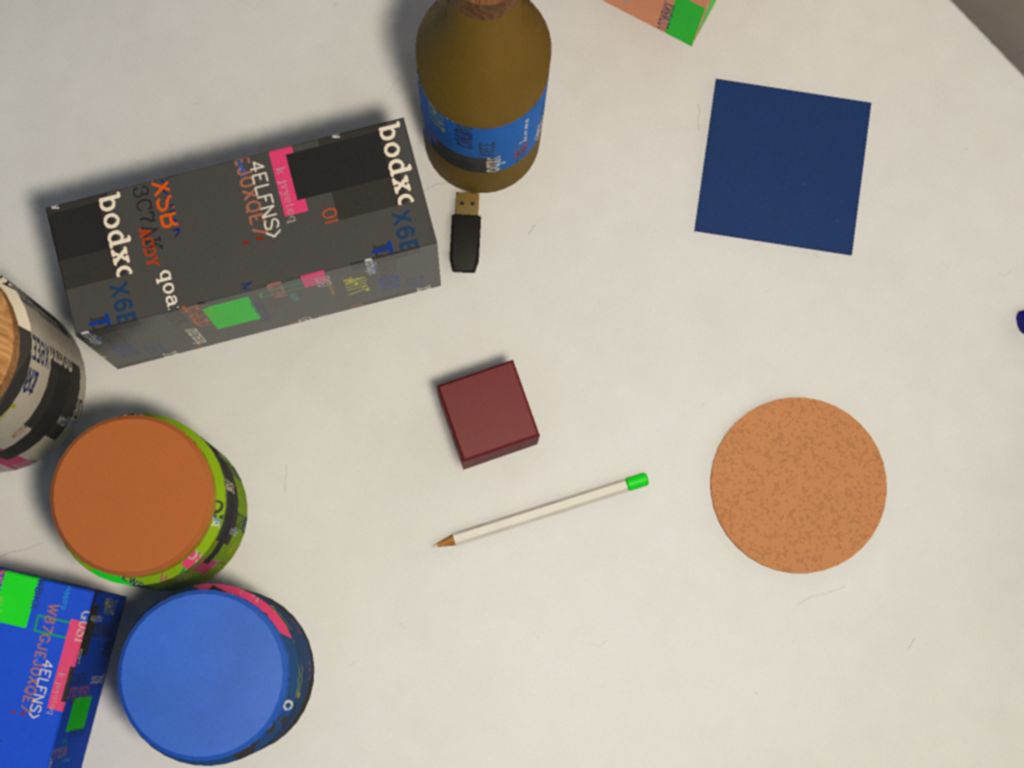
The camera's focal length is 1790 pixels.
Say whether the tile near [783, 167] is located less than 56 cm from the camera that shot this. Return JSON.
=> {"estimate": false}
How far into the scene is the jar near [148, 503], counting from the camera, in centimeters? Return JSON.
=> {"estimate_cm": 78.8}
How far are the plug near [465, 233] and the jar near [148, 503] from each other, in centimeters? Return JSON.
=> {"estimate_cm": 22.3}
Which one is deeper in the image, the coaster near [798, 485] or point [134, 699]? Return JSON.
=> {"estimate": "coaster near [798, 485]"}
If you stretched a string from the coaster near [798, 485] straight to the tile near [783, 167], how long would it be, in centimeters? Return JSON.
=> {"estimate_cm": 16.4}
